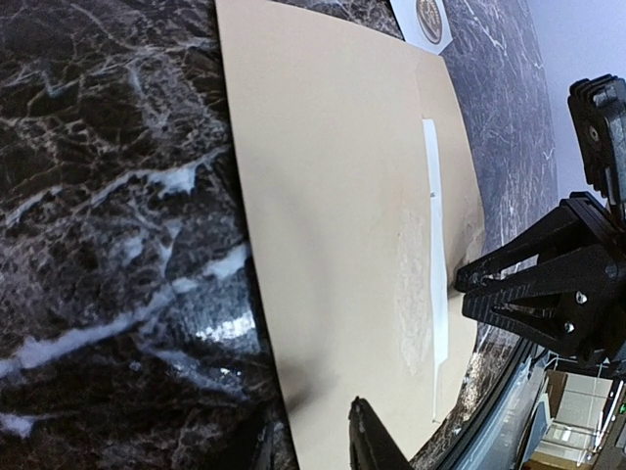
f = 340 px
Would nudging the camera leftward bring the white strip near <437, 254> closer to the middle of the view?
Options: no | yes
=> no
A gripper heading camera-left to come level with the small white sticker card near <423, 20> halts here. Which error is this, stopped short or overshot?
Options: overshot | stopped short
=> overshot
